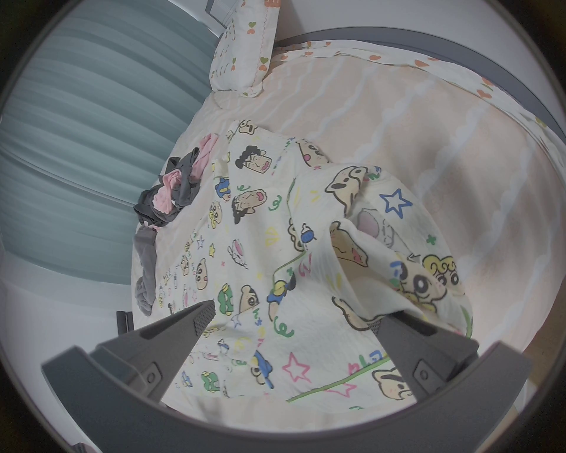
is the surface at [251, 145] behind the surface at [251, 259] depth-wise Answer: yes
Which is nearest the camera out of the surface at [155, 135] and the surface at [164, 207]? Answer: surface at [164, 207]
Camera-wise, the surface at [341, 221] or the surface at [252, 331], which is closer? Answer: surface at [341, 221]
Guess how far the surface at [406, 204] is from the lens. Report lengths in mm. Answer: 103
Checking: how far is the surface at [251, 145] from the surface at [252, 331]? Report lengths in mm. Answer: 256
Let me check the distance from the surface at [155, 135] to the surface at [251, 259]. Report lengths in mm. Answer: 1496
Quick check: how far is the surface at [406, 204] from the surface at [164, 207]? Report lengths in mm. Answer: 523
